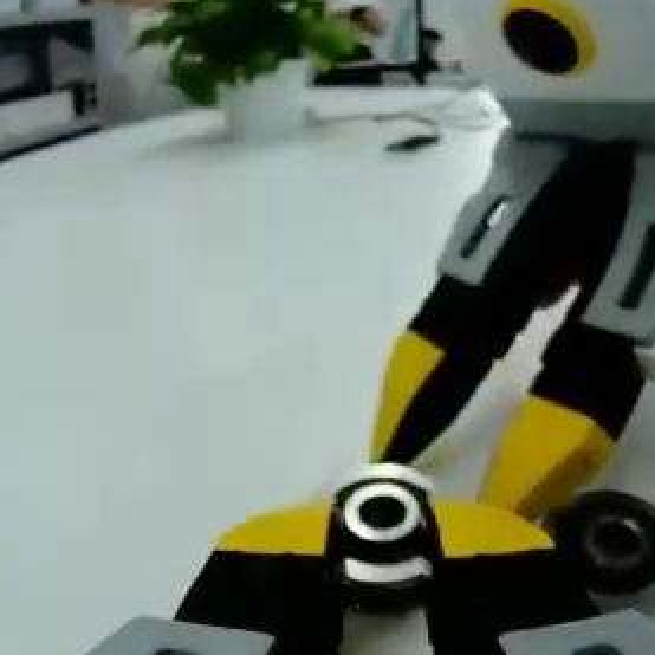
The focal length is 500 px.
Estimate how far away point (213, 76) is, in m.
0.715
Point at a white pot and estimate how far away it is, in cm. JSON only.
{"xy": [268, 105], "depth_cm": 76.7}
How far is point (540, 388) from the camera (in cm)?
12.4
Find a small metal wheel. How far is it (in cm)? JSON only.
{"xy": [613, 540], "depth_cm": 10.7}
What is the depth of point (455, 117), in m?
0.976
